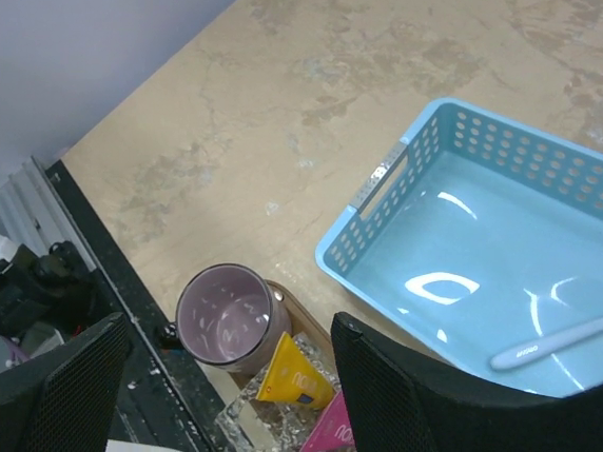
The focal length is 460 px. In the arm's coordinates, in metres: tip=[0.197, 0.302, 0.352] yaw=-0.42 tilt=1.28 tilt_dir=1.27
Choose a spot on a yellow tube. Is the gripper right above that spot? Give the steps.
Yellow tube: pixel (295, 384)
Where the gripper would land: (364, 414)
Gap right in the image ≈ -0.029 m
Gap up in the image ≈ 0.010 m
Image right, in the arm's axes = (cos(yaw), sin(yaw)) = (cos(-0.42), sin(-0.42)) = (0.913, -0.408)
Image up, in the arm's axes = (-sin(yaw), cos(yaw)) = (0.408, 0.913)
Move = gap right × image right + gap up × image up = -0.029 × (0.913, -0.408) + 0.010 × (0.408, 0.913) = (-0.022, 0.021) m
New position = tip + move = (0.197, 0.302) + (-0.022, 0.021) = (0.175, 0.323) m
Length of the move = √((-0.022)² + 0.021²) = 0.030 m
Lined up (within 0.02 m)? 0.030 ≥ 0.02, so no
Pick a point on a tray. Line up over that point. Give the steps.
Tray: pixel (509, 243)
Where the gripper would land: (364, 414)
Gap right in the image ≈ 0.160 m
Gap up in the image ≈ 0.143 m
Image right, in the arm's axes = (cos(yaw), sin(yaw)) = (cos(-0.42), sin(-0.42)) = (0.913, -0.408)
Image up, in the arm's axes = (-sin(yaw), cos(yaw)) = (0.408, 0.913)
Move = gap right × image right + gap up × image up = 0.160 × (0.913, -0.408) + 0.143 × (0.408, 0.913) = (0.204, 0.065) m
New position = tip + move = (0.197, 0.302) + (0.204, 0.065) = (0.401, 0.367) m
Length of the move = √(0.204² + 0.065²) = 0.214 m
Lined up already (within 0.02 m)? 0.214 ≥ 0.02, so no
